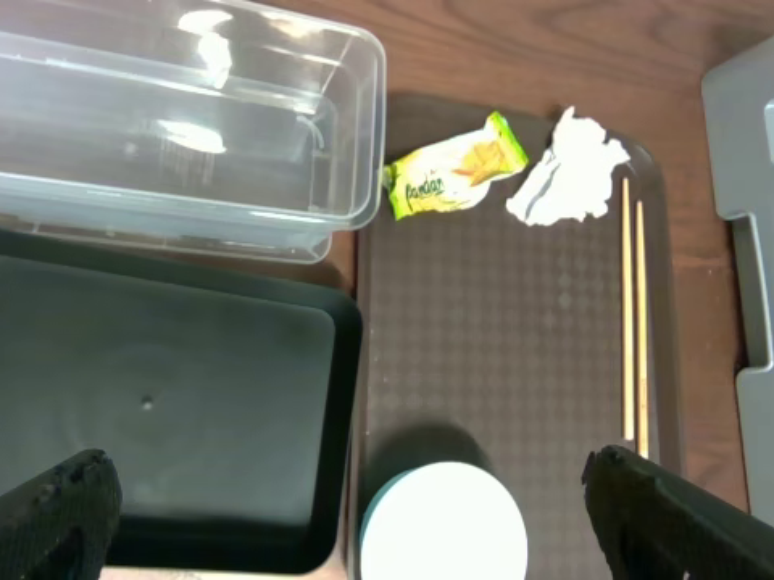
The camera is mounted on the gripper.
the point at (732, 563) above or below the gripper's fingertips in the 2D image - Below.
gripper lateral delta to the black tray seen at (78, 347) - Left by 7.1 inches.
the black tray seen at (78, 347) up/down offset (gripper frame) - Down by 4.5 inches.
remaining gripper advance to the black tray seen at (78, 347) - 8.8 inches.
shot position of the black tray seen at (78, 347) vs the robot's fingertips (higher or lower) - Higher.
